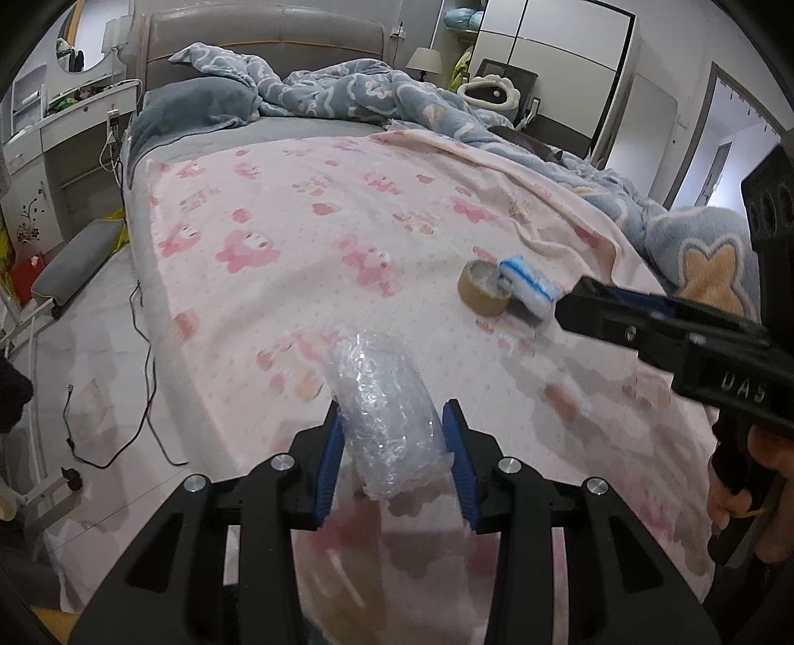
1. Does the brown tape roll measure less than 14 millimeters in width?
No
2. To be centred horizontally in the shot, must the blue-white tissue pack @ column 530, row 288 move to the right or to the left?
left
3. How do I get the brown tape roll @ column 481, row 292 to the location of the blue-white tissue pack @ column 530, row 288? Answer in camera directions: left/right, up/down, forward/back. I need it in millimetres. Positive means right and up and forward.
(+38, +4, -5)
